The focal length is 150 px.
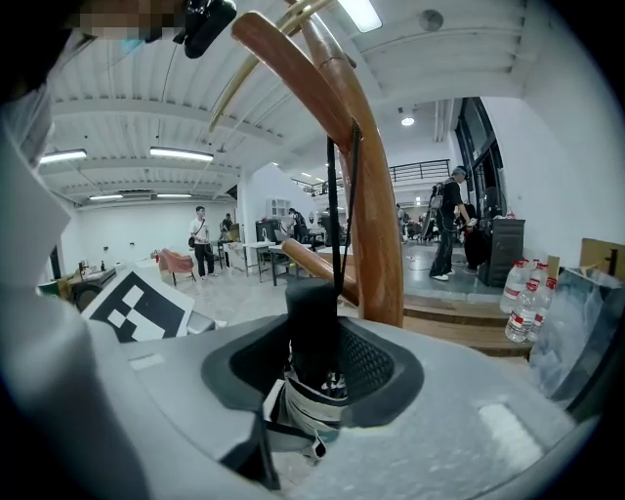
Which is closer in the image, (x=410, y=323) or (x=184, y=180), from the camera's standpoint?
(x=410, y=323)

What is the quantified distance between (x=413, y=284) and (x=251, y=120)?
3.469 metres

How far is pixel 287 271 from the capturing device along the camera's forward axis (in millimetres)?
2857

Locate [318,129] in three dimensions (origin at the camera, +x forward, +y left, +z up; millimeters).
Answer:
(2159, -108, 1996)

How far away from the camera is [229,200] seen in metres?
4.528

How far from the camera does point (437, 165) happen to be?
13.795 ft

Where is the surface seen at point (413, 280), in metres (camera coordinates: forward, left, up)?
(1.908, -1.503, -0.537)

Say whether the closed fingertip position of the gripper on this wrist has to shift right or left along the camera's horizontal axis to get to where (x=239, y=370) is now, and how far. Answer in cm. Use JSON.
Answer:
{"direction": "left", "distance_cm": 2.6}

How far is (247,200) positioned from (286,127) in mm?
2048

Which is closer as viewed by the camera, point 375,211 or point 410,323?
point 375,211

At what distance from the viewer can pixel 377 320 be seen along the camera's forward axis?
9.4 centimetres

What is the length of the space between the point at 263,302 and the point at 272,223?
189.2 centimetres

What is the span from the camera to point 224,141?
2.174m

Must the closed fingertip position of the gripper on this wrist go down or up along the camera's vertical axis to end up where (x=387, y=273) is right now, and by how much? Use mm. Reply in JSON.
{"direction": "up", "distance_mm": 36}

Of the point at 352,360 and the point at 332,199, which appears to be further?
the point at 332,199

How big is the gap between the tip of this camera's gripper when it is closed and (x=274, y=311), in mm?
1958

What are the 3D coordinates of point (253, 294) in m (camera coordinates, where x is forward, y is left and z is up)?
(2.321, 1.002, -0.842)

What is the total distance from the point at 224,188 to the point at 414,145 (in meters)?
7.062

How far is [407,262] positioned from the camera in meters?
2.723

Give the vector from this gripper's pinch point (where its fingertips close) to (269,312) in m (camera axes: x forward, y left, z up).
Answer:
(1.667, 0.561, -0.837)

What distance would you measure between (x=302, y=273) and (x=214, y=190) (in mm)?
4018

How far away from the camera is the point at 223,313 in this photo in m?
1.715

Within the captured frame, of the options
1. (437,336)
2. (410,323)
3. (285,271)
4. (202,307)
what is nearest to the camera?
(437,336)

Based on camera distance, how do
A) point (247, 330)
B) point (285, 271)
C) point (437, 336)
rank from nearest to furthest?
point (247, 330) < point (437, 336) < point (285, 271)

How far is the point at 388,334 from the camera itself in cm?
6.8

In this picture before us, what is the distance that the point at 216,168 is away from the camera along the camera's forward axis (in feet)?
9.787

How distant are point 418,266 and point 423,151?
5039 millimetres
